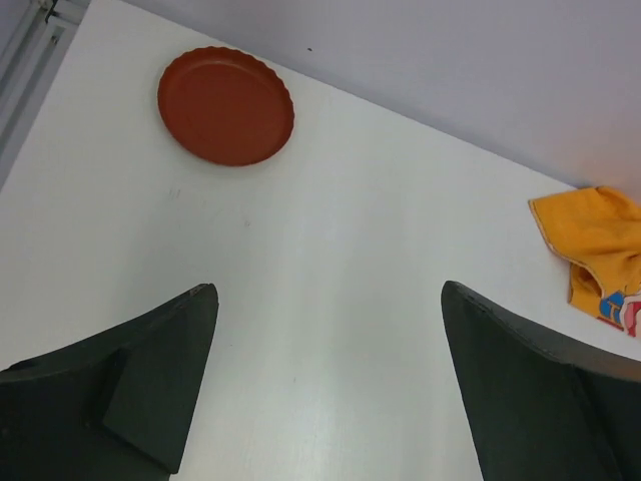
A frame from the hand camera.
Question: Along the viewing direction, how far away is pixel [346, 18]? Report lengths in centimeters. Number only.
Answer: 49.5

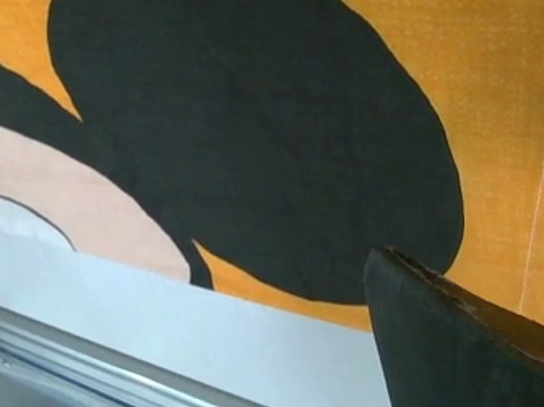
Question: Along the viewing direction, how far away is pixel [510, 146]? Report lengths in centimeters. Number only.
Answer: 16.9

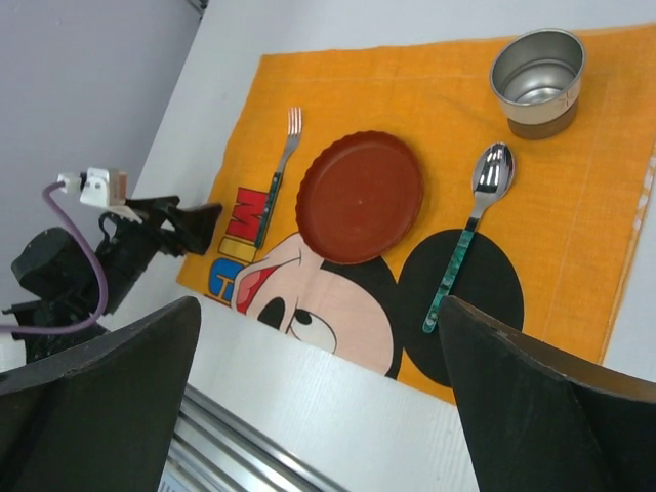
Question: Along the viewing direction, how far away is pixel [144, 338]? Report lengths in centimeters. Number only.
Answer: 10.4

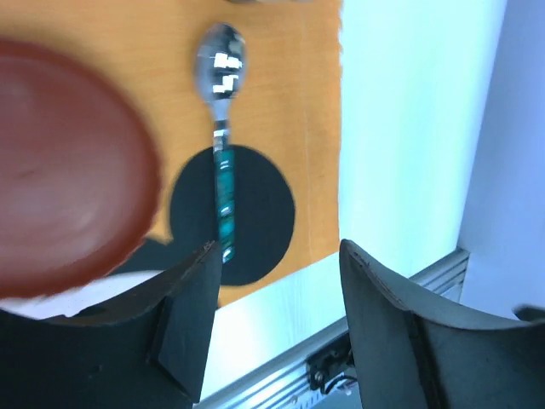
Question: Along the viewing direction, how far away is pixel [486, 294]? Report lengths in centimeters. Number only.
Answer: 67.0

